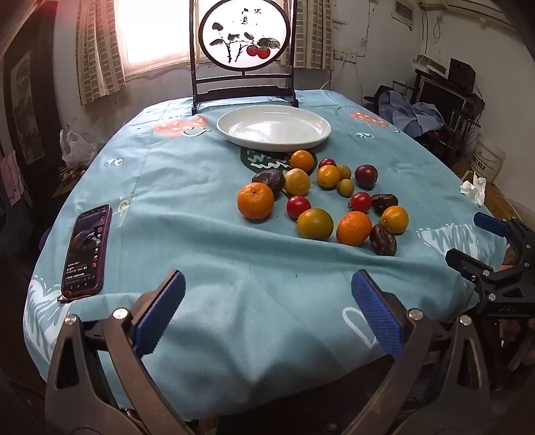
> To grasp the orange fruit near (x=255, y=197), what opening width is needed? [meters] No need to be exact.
The orange fruit near (x=255, y=197): about 0.04 meters.
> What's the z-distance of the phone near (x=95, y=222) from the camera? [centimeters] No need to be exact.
Maybe 23 centimeters.
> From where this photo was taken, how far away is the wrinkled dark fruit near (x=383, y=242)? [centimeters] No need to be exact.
Depth: 20 centimeters.
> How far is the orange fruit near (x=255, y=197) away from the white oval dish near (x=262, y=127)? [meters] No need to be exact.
Just about 0.29 meters.
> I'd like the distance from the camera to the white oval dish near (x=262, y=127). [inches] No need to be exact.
18 inches or so.
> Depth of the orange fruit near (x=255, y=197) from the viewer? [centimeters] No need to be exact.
Roughly 24 centimeters.
